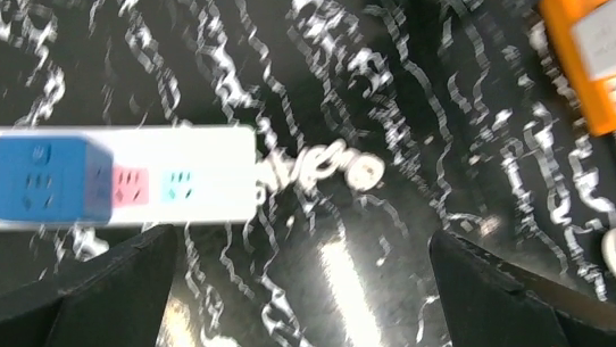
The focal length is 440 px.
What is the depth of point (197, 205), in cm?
36.5
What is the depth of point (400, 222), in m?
0.414
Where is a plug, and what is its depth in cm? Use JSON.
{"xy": [49, 180], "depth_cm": 29.6}
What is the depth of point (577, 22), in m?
0.424
